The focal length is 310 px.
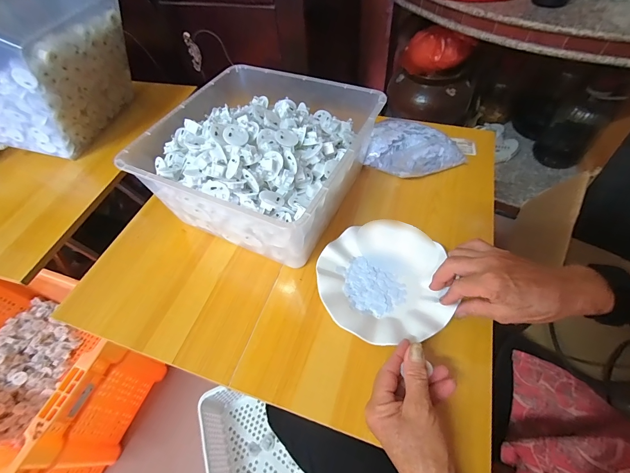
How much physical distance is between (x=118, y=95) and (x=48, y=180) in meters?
0.249

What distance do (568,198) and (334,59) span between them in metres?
0.981

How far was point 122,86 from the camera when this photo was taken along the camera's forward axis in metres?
0.731

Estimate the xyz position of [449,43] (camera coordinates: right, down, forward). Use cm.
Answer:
(43.0, -61.4, 99.1)

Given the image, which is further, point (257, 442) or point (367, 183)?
point (257, 442)

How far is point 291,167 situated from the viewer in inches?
16.21

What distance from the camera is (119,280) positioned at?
0.452 m

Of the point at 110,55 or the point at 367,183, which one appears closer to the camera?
the point at 367,183

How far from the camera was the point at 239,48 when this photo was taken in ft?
2.540

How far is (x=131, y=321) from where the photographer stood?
0.427 metres

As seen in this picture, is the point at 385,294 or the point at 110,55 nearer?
the point at 385,294

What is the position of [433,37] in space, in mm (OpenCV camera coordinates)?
(385, -642, 1006)

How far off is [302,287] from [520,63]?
117.9 cm

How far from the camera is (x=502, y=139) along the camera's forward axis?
1.178m

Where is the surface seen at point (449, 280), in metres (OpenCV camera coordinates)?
(0.165, 0.055, 0.383)

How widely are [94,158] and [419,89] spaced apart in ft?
3.313

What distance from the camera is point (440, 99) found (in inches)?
42.43

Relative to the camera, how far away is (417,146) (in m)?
0.548

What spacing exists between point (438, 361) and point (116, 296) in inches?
17.34

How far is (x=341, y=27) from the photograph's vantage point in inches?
44.93

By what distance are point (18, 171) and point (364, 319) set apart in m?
0.824

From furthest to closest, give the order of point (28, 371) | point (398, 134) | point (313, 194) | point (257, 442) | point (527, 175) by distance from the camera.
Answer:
point (527, 175) > point (28, 371) > point (257, 442) > point (398, 134) > point (313, 194)

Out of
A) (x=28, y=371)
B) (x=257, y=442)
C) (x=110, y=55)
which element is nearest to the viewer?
(x=110, y=55)
